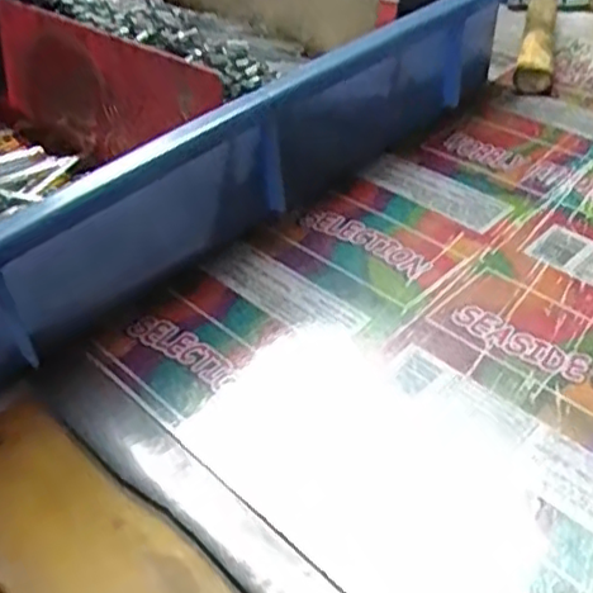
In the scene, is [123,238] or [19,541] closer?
[19,541]

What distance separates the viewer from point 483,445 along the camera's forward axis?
0.973 ft

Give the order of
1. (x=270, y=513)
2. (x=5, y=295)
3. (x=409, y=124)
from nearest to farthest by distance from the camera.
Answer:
1. (x=270, y=513)
2. (x=5, y=295)
3. (x=409, y=124)

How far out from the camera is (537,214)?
40.1 centimetres

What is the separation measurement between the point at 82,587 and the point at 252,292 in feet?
0.514

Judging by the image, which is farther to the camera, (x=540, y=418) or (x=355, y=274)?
(x=355, y=274)

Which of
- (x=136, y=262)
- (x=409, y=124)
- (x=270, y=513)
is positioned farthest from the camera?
(x=409, y=124)

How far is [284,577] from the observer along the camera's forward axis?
0.863ft

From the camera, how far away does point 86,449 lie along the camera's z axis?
316 mm

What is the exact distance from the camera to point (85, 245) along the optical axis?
13.10 inches

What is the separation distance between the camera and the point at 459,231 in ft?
1.305

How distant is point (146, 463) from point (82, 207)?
107 millimetres

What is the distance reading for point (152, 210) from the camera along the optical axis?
0.352 meters

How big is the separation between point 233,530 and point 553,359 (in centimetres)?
15.3

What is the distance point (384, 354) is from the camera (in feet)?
1.104

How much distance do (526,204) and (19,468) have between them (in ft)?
0.921

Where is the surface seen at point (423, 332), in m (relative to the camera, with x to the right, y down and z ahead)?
(0.058, 0.016, 0.348)

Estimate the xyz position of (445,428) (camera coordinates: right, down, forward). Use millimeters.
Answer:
(59, 53, 305)

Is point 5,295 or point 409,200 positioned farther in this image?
point 409,200

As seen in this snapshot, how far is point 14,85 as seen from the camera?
0.529 metres

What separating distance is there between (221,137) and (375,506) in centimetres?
18.2

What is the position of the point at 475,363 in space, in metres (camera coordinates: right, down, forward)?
(0.078, 0.029, 0.331)

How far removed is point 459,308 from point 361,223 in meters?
0.080
